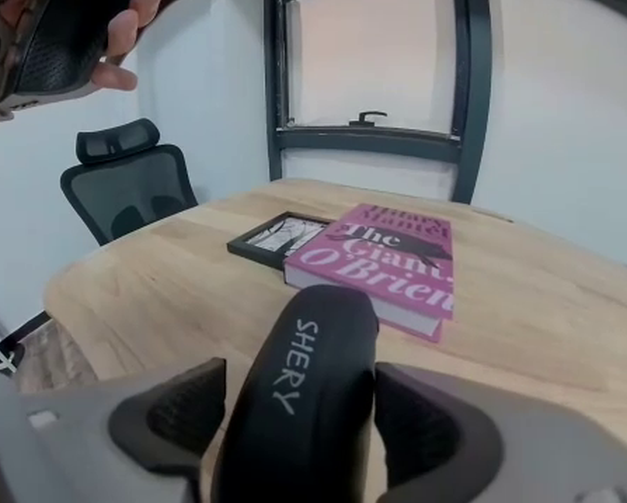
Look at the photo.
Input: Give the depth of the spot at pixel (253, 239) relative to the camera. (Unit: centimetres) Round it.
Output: 31 centimetres
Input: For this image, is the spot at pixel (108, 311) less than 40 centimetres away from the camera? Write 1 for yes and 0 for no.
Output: 1
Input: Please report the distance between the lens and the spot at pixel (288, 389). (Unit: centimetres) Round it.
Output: 8 centimetres
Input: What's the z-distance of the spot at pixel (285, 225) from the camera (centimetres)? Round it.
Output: 36 centimetres
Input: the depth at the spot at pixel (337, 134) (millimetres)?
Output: 931 millimetres
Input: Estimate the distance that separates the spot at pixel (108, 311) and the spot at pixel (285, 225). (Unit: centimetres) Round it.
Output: 28 centimetres
